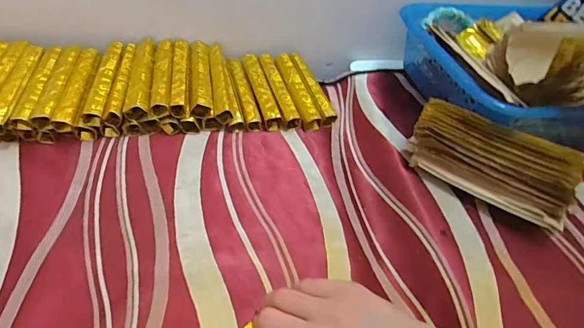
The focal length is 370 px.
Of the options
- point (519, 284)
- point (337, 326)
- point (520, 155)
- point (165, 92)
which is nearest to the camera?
point (337, 326)

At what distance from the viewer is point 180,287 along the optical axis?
305mm

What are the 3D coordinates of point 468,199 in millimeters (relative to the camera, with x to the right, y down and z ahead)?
(181, 36, 383)

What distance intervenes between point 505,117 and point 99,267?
40.1cm

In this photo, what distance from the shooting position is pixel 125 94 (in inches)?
16.21

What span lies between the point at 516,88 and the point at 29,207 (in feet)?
1.62

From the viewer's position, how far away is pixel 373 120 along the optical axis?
0.47 metres

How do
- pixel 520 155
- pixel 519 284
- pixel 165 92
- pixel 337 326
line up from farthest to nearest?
pixel 165 92, pixel 520 155, pixel 519 284, pixel 337 326

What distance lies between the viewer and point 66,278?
0.31 m

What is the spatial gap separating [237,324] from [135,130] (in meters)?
0.25

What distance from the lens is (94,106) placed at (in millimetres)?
397

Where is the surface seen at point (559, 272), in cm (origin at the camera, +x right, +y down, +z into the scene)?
(24.5, 9.9, 34.2)

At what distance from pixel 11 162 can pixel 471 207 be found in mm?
474

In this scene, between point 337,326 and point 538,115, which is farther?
point 538,115

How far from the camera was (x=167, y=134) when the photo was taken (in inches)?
16.79

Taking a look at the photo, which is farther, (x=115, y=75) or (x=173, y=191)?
(x=115, y=75)

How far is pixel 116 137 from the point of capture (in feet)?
1.38

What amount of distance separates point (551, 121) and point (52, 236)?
492 mm

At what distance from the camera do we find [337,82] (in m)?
0.53

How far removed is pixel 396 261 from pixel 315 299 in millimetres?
133

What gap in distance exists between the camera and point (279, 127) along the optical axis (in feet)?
1.48

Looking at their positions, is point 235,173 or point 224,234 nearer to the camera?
point 224,234

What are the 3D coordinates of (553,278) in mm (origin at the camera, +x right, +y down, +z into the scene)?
(240, 105, 343)
